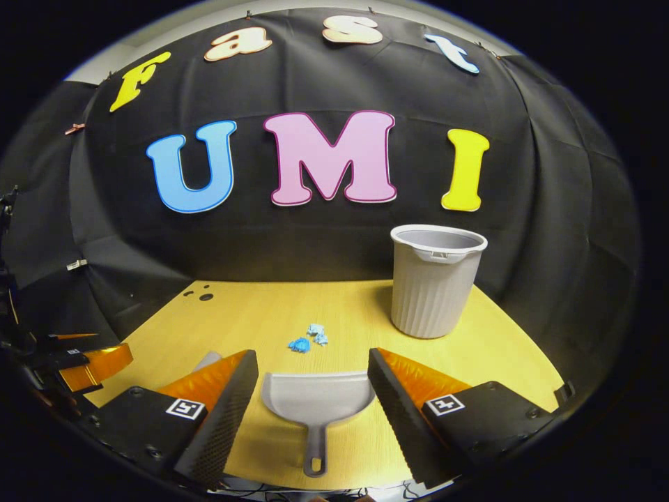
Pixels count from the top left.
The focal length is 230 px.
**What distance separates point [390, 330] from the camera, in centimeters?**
51.0 centimeters

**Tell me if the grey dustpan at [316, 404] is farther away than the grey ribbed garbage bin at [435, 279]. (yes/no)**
No

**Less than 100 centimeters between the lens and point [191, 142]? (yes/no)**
Yes

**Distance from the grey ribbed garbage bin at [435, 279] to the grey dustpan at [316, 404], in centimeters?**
33.7 centimeters

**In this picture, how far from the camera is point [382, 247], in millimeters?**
685 millimeters

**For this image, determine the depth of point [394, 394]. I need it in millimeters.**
87 millimeters

